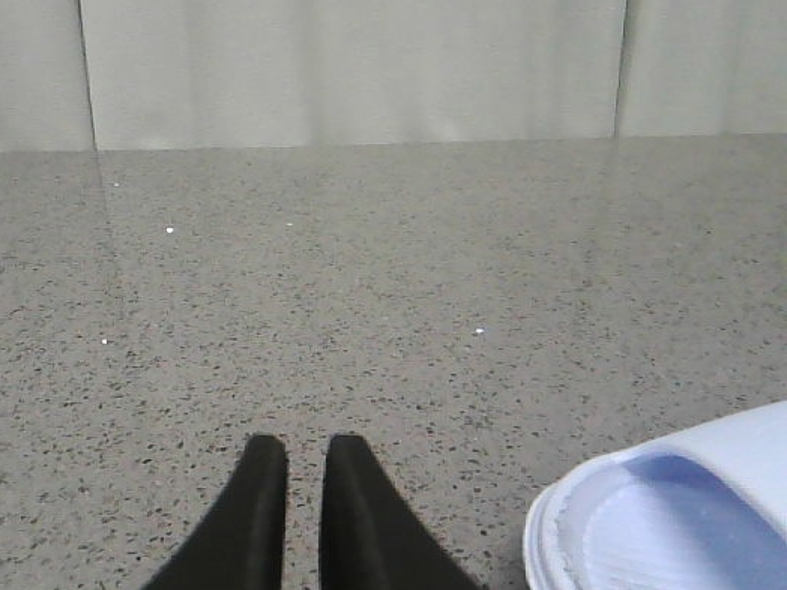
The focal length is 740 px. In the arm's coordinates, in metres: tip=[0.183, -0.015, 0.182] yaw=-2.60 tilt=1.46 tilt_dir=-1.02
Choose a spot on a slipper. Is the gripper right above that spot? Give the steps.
Slipper: pixel (669, 550)
Where the gripper would land: below the image
Gap right in the image ≈ 0.091 m
Gap up in the image ≈ 0.049 m
Image right, in the arm's axes = (cos(yaw), sin(yaw)) = (cos(-2.60), sin(-2.60)) = (-0.857, -0.516)
Image up, in the arm's axes = (-sin(yaw), cos(yaw)) = (0.516, -0.857)
Move = gap right * image right + gap up * image up = 0.091 * (-0.857, -0.516) + 0.049 * (0.516, -0.857) = (-0.053, -0.089) m
New position = tip + move = (0.183, -0.015) + (-0.053, -0.089) = (0.130, -0.104) m
Length of the move = sqrt((-0.053)^2 + (-0.089)^2) = 0.104 m
Lined up (within 0.02 m)? 0.104 >= 0.02, so no
